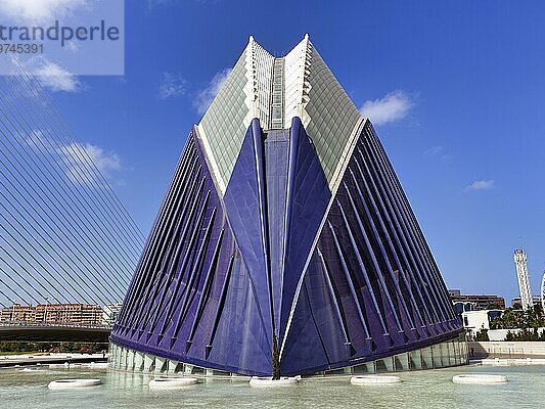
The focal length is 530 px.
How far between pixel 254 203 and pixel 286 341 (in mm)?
9561

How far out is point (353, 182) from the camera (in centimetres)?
3676

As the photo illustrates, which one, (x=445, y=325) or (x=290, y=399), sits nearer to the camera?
(x=290, y=399)

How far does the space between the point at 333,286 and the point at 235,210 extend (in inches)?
326

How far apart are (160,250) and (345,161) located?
15.8 meters

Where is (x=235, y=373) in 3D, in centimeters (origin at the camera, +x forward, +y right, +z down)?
(2850, -199, 917)

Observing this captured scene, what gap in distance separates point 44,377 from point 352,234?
2147 centimetres

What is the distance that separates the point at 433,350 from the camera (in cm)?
3410

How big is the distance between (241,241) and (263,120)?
1109 centimetres

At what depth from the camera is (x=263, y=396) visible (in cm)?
2008

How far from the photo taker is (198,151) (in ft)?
137

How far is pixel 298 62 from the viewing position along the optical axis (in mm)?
44919

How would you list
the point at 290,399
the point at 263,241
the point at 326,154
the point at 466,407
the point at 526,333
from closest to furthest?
the point at 466,407, the point at 290,399, the point at 263,241, the point at 326,154, the point at 526,333

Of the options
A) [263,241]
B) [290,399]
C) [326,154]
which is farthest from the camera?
[326,154]

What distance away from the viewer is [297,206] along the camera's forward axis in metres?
33.2

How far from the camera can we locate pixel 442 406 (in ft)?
53.6

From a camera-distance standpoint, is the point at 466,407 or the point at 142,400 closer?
the point at 466,407

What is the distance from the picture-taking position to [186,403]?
1825cm

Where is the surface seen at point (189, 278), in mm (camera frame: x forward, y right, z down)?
(34237, -5388, 4820)

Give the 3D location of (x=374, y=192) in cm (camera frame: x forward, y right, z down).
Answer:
(3844, 749, -87)

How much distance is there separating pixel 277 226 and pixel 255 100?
11941mm

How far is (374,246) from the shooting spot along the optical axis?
35.2 metres

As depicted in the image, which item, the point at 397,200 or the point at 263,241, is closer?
the point at 263,241
